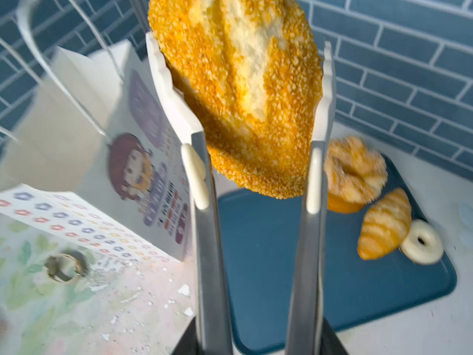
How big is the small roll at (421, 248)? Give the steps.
Physical size ≈ 6.7 cm
Edge pixels: (415, 262), (433, 227)
Size in pixels = √((433 - 415)² + (262 - 227)²) = 39 px
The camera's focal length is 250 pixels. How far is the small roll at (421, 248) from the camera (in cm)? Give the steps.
Distance = focal length × physical size / size in pixels = 250 × 6.7 / 39 = 42.9 cm
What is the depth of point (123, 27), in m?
0.708
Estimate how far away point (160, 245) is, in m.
0.395
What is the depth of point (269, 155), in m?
0.132
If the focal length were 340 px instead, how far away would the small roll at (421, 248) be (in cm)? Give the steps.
Distance = focal length × physical size / size in pixels = 340 × 6.7 / 39 = 58.4 cm
